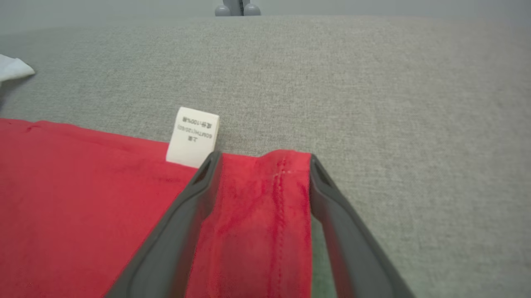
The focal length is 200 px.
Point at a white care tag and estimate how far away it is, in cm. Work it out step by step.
Position in the image: (192, 142)
Opposite edges: (186, 165), (200, 111)
Span in the image = √((200 − 186)² + (165 − 111)²) = 56 px
Real span ≈ 3.1 cm
Depth = focal length × real span / span in the image = 200 × 3.1 / 56 = 11.1 cm
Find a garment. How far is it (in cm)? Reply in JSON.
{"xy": [91, 184], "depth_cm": 11.4}
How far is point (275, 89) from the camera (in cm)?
14.8
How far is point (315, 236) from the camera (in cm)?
9.6
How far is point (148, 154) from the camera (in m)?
0.118
